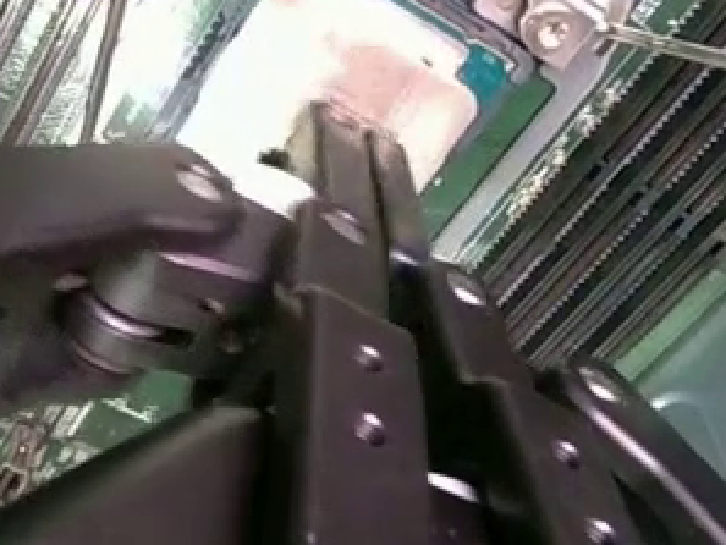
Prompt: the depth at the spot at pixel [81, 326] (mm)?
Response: 109

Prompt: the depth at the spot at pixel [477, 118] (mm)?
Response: 176

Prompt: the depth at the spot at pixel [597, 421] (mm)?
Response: 119

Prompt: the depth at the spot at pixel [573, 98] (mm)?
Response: 177

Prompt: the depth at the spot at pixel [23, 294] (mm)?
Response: 97

